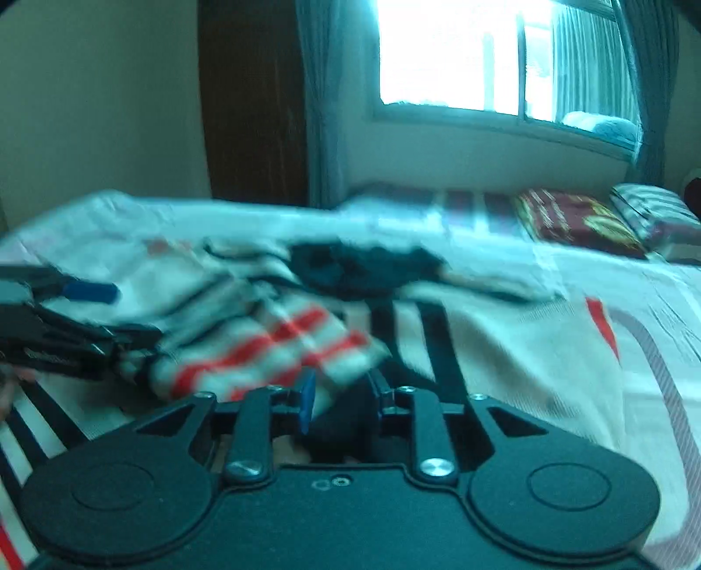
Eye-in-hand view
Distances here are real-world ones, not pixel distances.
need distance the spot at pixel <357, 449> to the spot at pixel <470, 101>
201.6 cm
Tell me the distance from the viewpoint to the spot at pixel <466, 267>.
31.3 cm
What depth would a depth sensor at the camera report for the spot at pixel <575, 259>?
32.7 cm
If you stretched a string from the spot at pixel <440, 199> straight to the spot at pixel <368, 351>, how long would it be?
151.7 cm
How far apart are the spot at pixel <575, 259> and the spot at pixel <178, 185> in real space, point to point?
237.4 cm
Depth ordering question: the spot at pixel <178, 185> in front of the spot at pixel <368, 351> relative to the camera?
no
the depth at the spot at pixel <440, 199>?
154.2 cm
